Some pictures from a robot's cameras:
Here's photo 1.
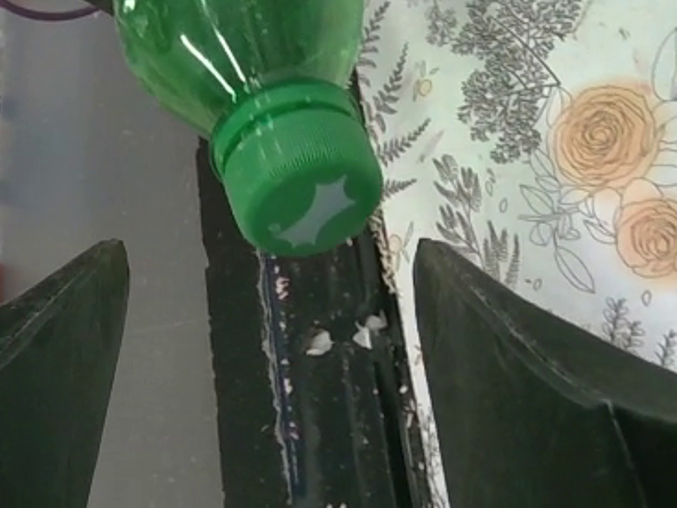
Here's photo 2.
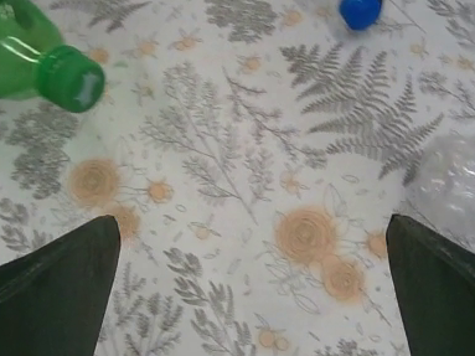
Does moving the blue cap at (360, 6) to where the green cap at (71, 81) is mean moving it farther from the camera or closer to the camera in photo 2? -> closer
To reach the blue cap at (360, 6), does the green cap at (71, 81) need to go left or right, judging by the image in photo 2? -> right
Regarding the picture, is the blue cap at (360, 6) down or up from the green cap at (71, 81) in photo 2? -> up
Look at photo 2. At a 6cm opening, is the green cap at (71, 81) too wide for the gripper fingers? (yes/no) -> no
